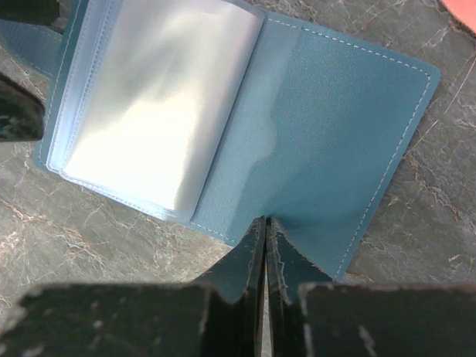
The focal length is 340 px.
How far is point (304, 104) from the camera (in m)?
0.144
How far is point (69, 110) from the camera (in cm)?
14.9
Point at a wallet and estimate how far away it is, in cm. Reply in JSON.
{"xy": [324, 96], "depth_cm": 14.3}
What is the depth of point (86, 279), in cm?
17.3
